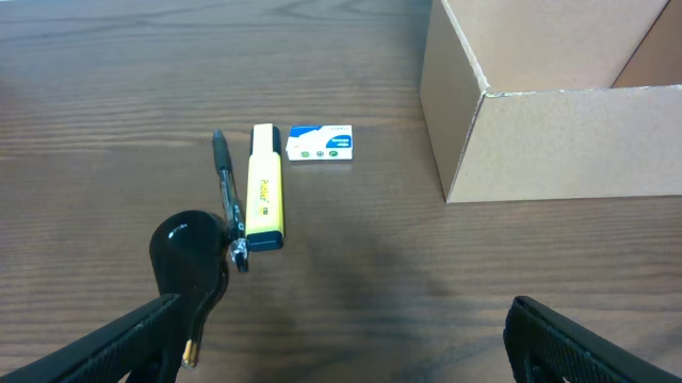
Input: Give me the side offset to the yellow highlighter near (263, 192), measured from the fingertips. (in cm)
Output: 5.7 cm left or so.
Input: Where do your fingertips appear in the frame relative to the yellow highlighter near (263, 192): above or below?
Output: The fingertips appear below the yellow highlighter near (263, 192) in the frame.
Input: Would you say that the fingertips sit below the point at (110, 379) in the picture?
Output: No.
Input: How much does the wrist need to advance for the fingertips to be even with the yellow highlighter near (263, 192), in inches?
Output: 6.0 in ahead.
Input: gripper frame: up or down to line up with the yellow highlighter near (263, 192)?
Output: It's down.
